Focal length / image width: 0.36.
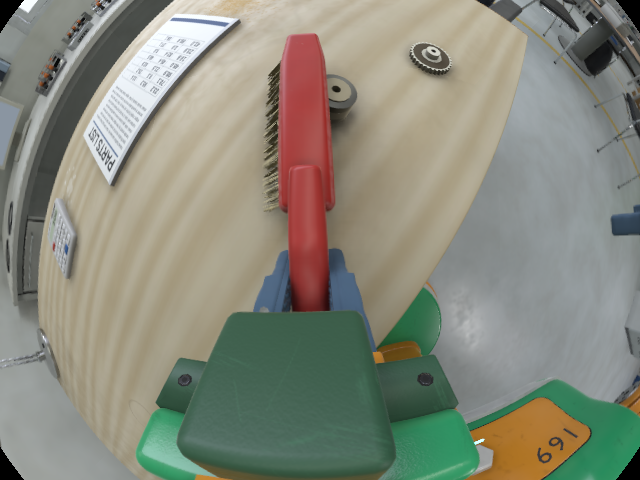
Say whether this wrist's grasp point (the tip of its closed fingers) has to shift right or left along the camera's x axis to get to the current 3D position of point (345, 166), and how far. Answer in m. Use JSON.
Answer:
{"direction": "right", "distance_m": 0.029}

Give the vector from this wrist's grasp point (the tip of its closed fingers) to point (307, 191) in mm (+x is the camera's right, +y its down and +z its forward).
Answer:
(-1, -42, -40)

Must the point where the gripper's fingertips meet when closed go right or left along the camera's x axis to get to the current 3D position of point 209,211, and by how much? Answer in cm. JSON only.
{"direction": "left", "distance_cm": 10.2}

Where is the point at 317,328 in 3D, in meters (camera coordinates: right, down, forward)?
(-0.001, 0.018, 0.043)

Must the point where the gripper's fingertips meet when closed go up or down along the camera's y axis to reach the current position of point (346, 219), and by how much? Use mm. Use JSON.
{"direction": "up", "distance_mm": 32}

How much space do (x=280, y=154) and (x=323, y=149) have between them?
0.090 ft

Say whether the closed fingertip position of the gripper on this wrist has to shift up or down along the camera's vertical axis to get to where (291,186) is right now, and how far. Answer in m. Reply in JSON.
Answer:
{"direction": "up", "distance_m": 0.046}

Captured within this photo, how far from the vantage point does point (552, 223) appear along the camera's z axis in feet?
2.604

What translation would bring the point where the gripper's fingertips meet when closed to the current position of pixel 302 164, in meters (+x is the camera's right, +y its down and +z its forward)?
(-0.004, -0.061, -0.033)

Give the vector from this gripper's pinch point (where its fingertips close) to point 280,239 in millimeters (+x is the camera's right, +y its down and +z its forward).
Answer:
(-28, -15, 30)

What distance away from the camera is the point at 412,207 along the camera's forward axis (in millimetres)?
186

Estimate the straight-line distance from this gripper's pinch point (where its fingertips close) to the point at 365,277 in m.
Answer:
0.053

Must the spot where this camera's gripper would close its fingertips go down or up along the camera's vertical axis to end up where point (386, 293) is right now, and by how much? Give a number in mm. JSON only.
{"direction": "down", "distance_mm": 31}

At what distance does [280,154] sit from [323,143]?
2.8cm

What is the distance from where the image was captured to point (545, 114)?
786 mm

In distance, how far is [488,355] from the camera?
2.727 feet

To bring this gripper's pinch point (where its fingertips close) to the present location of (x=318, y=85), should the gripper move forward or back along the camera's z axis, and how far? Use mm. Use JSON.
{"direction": "back", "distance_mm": 30}

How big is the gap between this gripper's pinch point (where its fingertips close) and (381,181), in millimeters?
91

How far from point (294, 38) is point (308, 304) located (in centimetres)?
20.6

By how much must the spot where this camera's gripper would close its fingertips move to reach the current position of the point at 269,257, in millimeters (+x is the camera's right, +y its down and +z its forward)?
(-38, 1, 31)
